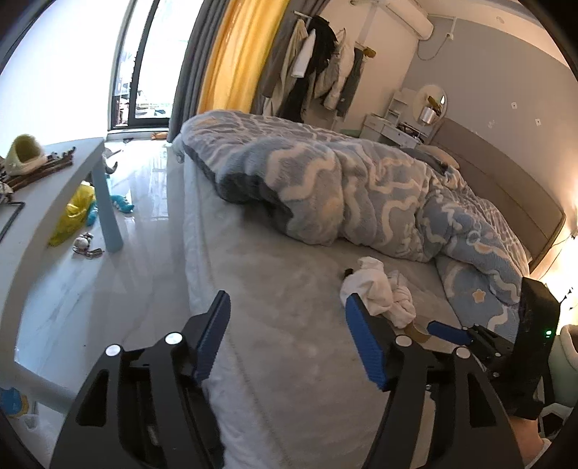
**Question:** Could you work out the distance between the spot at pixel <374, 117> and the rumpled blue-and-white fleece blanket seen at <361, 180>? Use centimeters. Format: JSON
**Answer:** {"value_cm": 226.3}

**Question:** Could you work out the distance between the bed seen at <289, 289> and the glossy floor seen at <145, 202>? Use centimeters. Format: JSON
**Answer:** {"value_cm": 104.1}

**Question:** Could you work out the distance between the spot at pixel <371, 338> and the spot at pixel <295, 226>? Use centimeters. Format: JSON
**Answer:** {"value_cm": 25.1}

